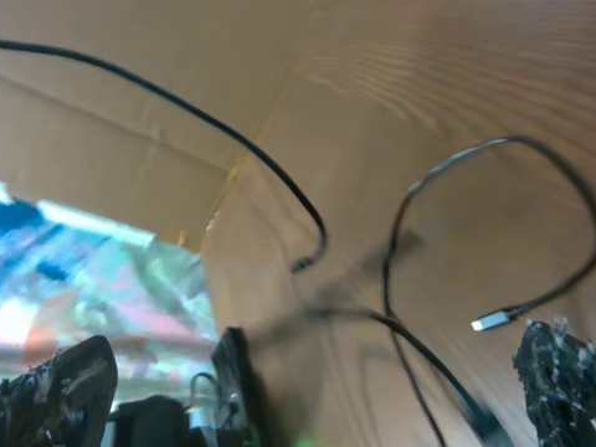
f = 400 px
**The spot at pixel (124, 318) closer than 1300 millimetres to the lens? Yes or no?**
yes

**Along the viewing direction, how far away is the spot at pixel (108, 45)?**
709 millimetres

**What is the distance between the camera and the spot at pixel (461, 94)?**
386 millimetres

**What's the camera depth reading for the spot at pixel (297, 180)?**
625 millimetres

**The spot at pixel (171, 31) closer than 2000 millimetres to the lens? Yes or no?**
yes

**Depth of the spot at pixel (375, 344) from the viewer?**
377 millimetres

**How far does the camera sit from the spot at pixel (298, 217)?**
583 millimetres

